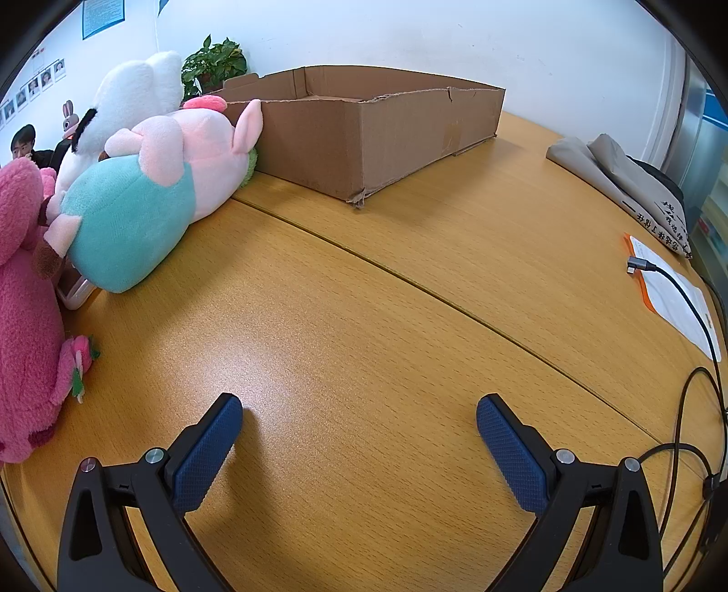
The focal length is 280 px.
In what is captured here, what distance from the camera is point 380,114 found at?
142mm

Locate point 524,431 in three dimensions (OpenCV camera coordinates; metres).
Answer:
(0.054, 0.039, 0.076)

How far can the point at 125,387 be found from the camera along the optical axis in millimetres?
112

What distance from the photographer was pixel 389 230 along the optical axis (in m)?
0.180

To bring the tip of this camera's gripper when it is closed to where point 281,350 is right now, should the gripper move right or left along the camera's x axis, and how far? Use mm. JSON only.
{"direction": "left", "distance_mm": 39}

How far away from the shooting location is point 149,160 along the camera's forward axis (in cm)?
10.9

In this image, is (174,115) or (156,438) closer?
(156,438)

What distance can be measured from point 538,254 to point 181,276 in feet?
0.822

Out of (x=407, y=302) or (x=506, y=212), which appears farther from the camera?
(x=506, y=212)

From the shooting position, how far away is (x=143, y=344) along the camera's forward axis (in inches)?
5.05

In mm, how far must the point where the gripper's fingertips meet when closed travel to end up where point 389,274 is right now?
67

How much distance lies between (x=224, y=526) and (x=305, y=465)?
4.6cm

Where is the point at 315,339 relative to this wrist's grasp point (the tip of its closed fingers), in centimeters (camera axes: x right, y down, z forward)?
(-2.3, -2.5, 0.3)

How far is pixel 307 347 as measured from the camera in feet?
0.425

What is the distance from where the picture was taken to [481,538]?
3.05 inches

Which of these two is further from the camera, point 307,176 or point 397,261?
point 307,176

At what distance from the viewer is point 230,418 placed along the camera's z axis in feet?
0.311

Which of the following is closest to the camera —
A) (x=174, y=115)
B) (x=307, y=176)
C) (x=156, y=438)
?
(x=156, y=438)

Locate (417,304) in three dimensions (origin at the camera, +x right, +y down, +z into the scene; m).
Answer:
(0.029, -0.005, 0.145)

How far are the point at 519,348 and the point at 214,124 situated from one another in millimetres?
236

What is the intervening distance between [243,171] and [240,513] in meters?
0.227

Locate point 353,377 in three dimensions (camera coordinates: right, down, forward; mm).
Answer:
(-4, 28, 121)

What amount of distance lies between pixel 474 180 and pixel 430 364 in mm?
204

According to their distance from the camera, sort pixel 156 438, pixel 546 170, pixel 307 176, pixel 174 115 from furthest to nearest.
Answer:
pixel 546 170, pixel 307 176, pixel 174 115, pixel 156 438

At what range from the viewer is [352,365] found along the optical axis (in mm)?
125

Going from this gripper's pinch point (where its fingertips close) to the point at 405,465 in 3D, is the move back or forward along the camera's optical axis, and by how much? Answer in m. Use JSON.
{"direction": "back", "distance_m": 0.031}

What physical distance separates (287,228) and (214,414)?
0.135 metres
